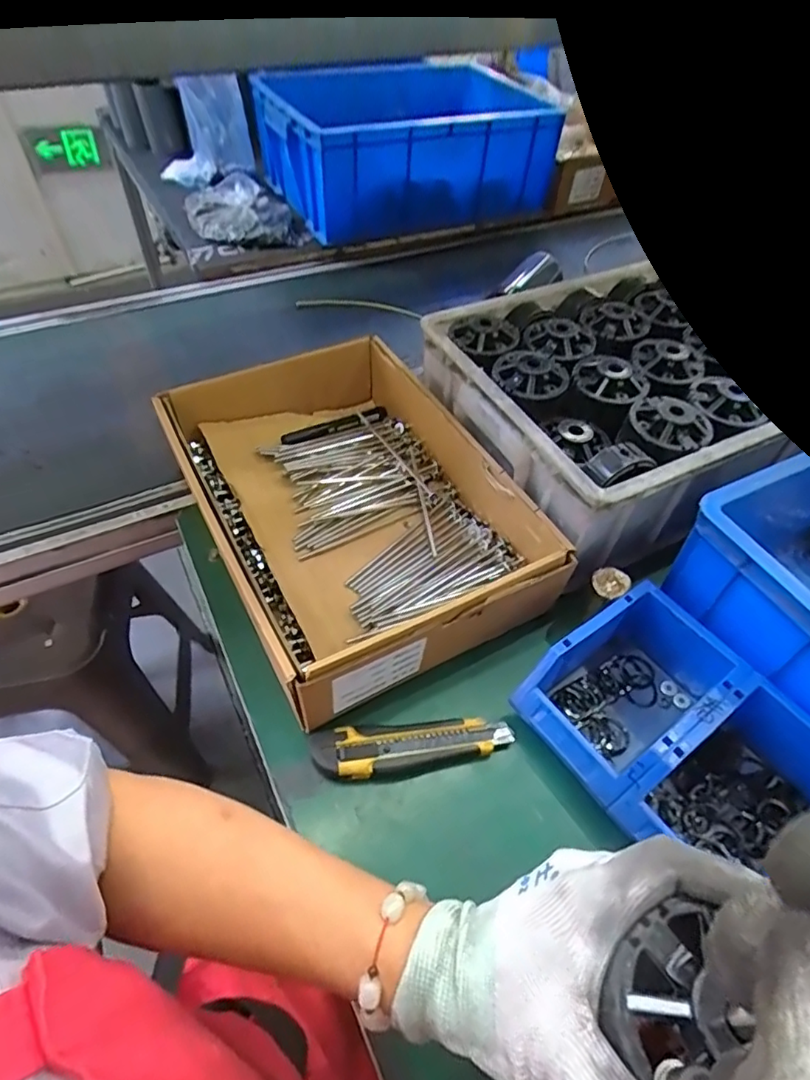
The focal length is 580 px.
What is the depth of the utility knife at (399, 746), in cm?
46.7
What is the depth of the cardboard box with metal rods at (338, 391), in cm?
58.6
